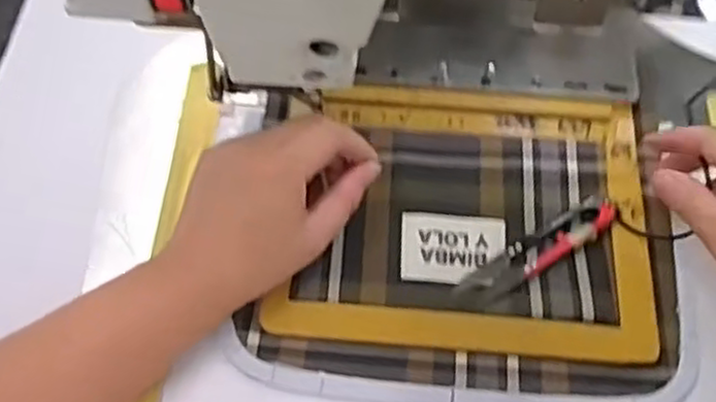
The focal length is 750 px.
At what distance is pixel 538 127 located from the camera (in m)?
0.470

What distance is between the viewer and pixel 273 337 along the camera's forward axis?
0.403 m

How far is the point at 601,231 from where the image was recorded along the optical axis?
1.409 ft

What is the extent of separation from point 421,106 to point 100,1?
0.204m

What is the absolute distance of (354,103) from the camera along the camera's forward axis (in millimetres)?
469

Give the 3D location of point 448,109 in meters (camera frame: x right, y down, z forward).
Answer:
(0.057, -0.058, 0.472)

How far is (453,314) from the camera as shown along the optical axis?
0.410m

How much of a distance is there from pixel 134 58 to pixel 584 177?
299 mm

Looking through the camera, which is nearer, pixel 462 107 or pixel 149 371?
pixel 149 371

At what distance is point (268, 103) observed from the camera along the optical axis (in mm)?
481

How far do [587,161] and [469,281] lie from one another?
0.111 m

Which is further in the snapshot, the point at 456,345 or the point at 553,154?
the point at 553,154

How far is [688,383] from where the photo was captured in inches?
15.45

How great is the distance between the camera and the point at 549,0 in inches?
18.81

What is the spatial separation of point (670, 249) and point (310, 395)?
221 mm

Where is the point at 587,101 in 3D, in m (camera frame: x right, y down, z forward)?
(0.144, -0.062, 0.469)

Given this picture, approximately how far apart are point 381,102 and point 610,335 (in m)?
0.193

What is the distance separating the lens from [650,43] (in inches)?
20.16

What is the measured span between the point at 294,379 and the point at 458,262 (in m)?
0.112

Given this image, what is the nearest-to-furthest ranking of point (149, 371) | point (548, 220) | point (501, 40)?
point (149, 371) < point (548, 220) < point (501, 40)

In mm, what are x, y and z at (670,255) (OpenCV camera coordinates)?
(179, 31, 429)

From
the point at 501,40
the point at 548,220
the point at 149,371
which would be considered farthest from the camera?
the point at 501,40

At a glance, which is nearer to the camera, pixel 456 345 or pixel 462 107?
pixel 456 345
